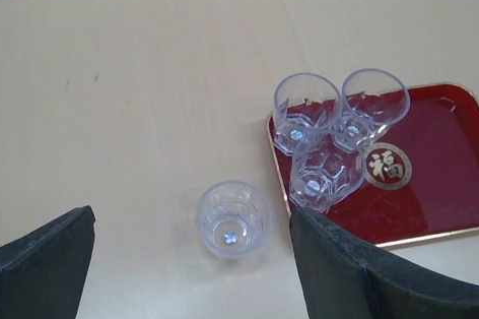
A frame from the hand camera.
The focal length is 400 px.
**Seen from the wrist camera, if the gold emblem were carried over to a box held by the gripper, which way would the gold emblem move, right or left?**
left

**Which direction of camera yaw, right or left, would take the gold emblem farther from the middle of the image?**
left

